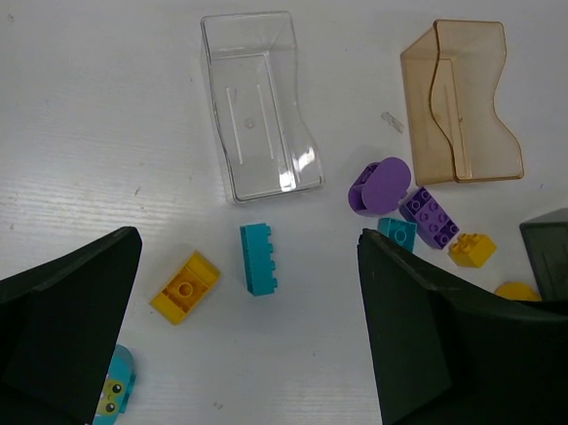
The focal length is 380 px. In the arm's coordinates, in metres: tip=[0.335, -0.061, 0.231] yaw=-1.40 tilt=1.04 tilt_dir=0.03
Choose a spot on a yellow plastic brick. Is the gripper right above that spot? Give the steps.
Yellow plastic brick: at (194, 279)
Spot straight below the gripper: (197, 244)
Gap right in the picture ~ -0.003 m
Gap up in the picture ~ -0.032 m
Picture right, in the arm's axes = (cos(yaw), sin(yaw)) = (cos(-1.40), sin(-1.40)) = (0.170, -0.985)
Picture up, in the arm's axes = (-sin(yaw), cos(yaw)) = (0.985, 0.170)
Move = gap right * picture right + gap up * picture up = -0.003 * (0.170, -0.985) + (-0.032) * (0.985, 0.170) = (-0.032, -0.002) m
New position = tip + move = (0.335, -0.061) + (-0.032, -0.002) = (0.303, -0.063) m
Distance to move = sqrt((-0.032)**2 + (-0.002)**2) = 0.032 m
Lined up (within 0.02 m)? 0.032 >= 0.02, so no
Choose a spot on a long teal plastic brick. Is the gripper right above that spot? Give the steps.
Long teal plastic brick: at (261, 283)
Spot straight below the gripper: (197, 244)
Gap right in the picture ~ 0.055 m
Gap up in the picture ~ -0.035 m
Picture right, in the arm's axes = (cos(yaw), sin(yaw)) = (cos(-1.40), sin(-1.40)) = (0.170, -0.985)
Picture up, in the arm's axes = (-sin(yaw), cos(yaw)) = (0.985, 0.170)
Move = gap right * picture right + gap up * picture up = 0.055 * (0.170, -0.985) + (-0.035) * (0.985, 0.170) = (-0.025, -0.060) m
New position = tip + move = (0.335, -0.061) + (-0.025, -0.060) = (0.310, -0.121) m
Distance to move = sqrt((-0.025)**2 + (-0.060)**2) = 0.065 m
Lined up (within 0.02 m)? 0.065 >= 0.02, so no
